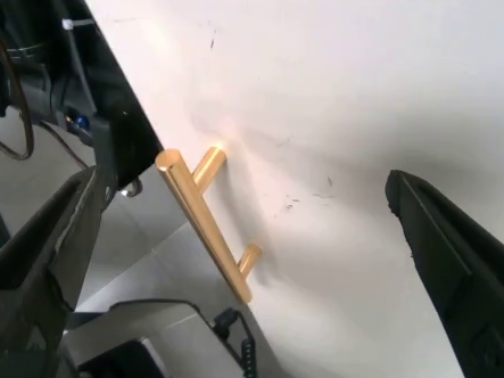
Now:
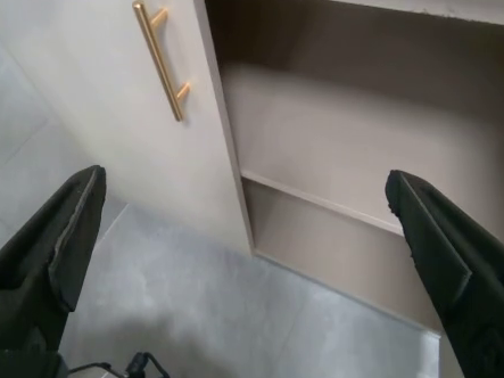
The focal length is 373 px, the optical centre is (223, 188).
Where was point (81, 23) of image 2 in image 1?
out of view
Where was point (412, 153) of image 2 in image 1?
out of view
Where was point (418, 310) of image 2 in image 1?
out of view
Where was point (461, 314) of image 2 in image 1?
on the gripper
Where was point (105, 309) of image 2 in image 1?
[178, 280]
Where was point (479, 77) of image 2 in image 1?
out of view
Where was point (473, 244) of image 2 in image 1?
on the gripper
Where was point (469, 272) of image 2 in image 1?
on the gripper
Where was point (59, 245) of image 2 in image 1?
on the gripper
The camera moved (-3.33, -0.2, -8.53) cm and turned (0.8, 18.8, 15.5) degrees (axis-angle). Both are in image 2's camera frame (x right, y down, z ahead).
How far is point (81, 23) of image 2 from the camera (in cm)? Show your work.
Same point in image 1: out of view, so can't triangulate
Estimated depth ≈ 41.5 cm
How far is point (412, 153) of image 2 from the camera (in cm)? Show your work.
Same point in image 1: out of view, so can't triangulate
Estimated depth ≈ 52.5 cm
